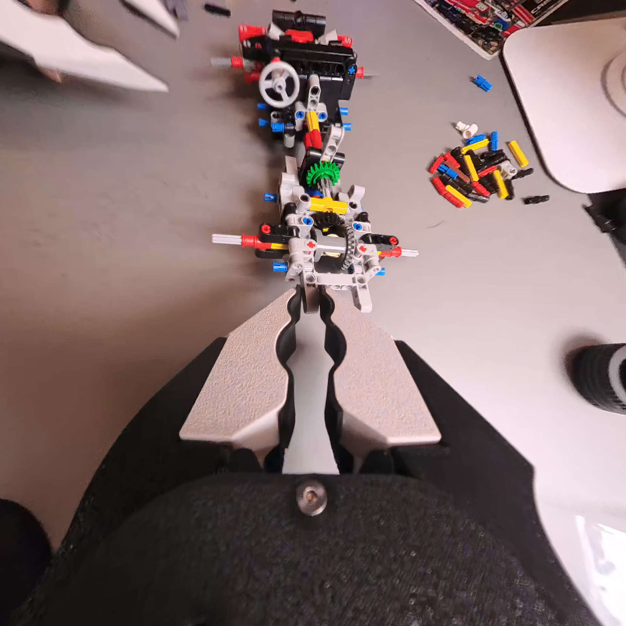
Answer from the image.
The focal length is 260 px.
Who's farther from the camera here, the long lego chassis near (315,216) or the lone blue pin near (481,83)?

the lone blue pin

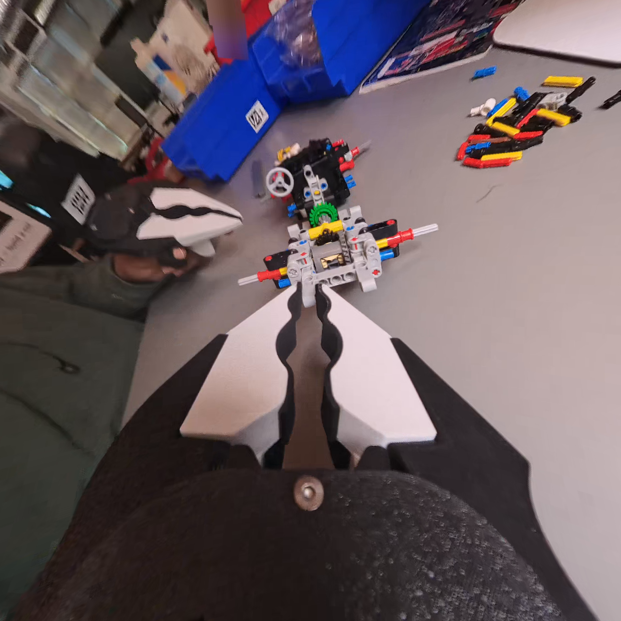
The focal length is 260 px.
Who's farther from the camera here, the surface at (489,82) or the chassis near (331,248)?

the surface at (489,82)

